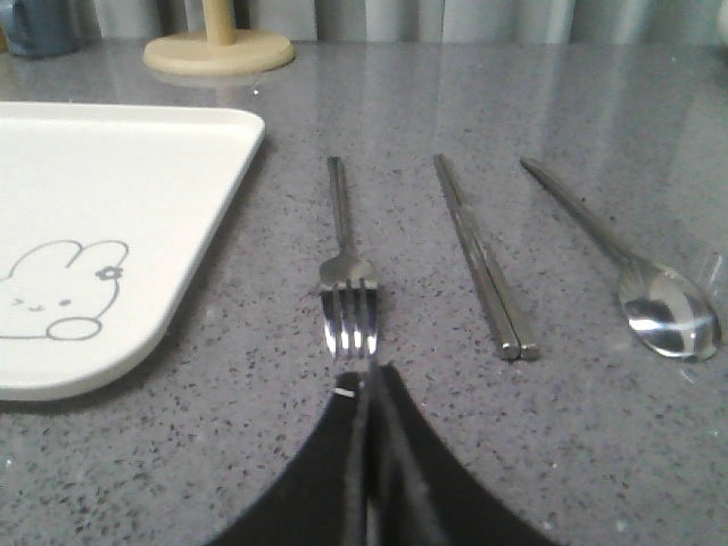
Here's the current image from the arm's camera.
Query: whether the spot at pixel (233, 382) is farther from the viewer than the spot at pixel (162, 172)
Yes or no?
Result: No.
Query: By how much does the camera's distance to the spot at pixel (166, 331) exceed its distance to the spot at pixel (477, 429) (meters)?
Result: About 0.038 m.
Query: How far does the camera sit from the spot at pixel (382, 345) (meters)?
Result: About 0.216 m.
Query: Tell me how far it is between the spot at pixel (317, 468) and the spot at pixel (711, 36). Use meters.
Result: About 0.756 m.
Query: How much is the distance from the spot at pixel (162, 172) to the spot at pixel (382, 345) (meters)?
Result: About 0.198 m.
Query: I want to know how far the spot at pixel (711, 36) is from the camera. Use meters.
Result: About 0.647 m.
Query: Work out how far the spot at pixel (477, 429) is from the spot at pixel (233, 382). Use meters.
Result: About 0.085 m.
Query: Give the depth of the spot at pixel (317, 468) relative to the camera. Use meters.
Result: About 0.078 m.
